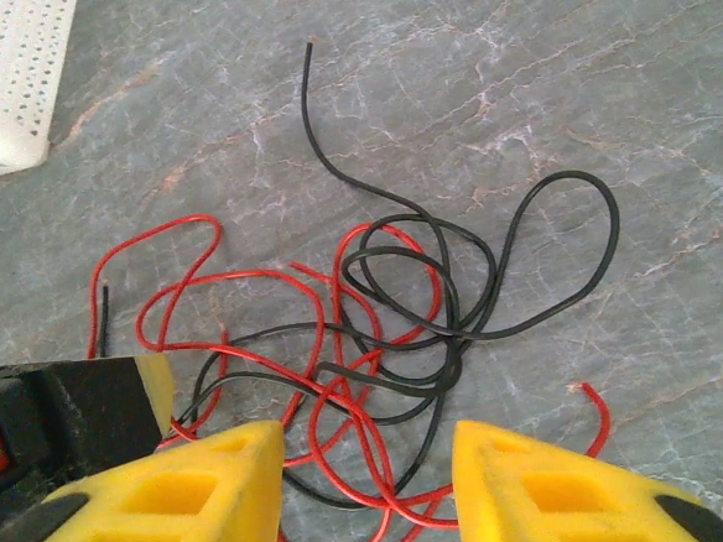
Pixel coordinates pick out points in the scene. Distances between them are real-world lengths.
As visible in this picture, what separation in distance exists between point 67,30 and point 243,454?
1.430 feet

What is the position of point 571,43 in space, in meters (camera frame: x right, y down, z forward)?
(0.110, -0.119, 0.248)

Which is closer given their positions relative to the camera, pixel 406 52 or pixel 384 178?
pixel 384 178

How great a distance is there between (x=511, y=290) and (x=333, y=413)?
0.330 ft

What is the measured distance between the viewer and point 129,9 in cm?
38.3

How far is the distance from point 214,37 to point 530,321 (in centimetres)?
28.9

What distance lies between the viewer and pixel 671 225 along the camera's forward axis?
0.206 metres

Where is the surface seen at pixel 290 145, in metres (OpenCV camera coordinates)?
(-0.042, -0.075, 0.286)

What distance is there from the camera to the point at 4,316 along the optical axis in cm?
32.0

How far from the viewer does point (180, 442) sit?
0.248 metres

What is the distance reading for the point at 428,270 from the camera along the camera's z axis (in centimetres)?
23.2

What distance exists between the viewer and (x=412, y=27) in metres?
0.284

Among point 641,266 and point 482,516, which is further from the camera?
point 641,266

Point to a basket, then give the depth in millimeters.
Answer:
[10,68], 315 millimeters

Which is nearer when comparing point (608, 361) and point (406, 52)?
point (608, 361)

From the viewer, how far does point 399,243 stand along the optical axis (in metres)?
0.245

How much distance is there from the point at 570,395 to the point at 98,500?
0.182 m

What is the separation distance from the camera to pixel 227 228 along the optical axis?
283 mm
